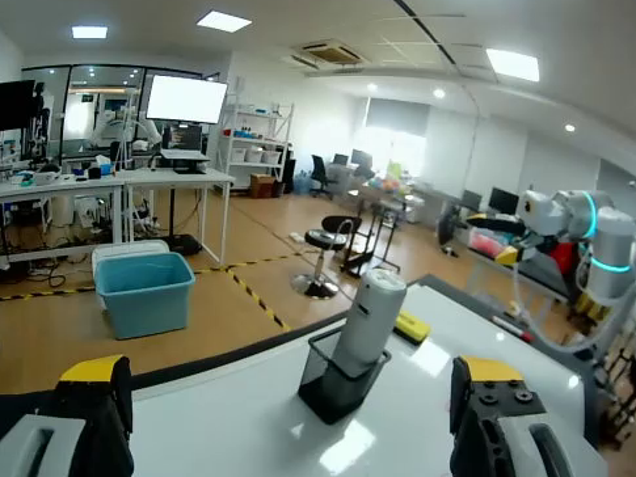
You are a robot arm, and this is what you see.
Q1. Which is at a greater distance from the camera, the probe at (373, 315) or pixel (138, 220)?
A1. pixel (138, 220)

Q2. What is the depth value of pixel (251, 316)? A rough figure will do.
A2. about 1.7 metres

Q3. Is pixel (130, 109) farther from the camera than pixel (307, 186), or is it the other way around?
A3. pixel (307, 186)

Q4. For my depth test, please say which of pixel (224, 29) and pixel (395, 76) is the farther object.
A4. pixel (395, 76)

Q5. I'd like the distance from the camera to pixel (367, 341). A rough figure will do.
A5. about 0.3 metres

